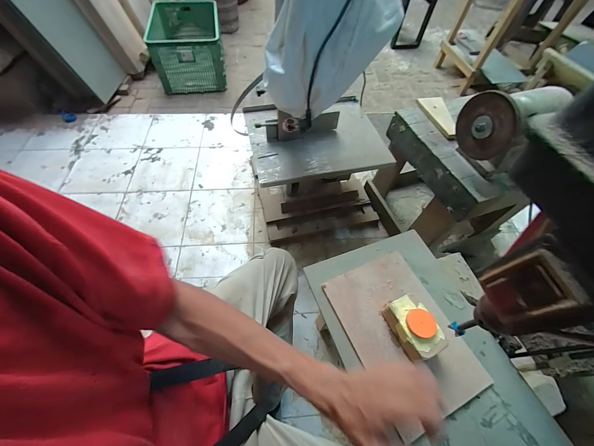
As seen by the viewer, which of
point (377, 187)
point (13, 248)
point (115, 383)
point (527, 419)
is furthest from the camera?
point (377, 187)

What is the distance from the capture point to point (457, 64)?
1.841 m

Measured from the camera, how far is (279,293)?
63.9 cm

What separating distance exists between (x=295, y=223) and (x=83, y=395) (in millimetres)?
934

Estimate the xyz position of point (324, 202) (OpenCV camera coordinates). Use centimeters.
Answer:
(12.4, -8.9, 113.5)

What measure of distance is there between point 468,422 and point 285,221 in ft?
2.818

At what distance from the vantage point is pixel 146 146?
4.568 ft

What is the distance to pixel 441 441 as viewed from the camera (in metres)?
0.334

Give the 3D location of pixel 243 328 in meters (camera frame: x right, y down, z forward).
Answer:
(-0.067, 0.131, 0.319)

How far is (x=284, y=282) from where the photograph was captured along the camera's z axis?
65.2 centimetres

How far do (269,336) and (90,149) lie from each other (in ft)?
5.236

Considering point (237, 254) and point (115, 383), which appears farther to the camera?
point (237, 254)

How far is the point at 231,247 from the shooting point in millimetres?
1059

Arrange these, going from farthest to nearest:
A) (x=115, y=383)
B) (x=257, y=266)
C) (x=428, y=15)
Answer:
(x=428, y=15), (x=257, y=266), (x=115, y=383)

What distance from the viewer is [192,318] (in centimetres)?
31.3

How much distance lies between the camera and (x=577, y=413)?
0.778m

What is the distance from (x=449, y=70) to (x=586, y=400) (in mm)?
2032

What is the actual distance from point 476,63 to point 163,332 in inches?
86.61

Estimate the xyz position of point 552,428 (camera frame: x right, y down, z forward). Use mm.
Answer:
(344, 276, 344)

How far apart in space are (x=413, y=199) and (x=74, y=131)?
73.36 inches

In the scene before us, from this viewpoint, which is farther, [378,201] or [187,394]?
[378,201]

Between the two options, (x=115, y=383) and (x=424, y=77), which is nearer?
(x=115, y=383)

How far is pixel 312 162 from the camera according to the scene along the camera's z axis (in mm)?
843
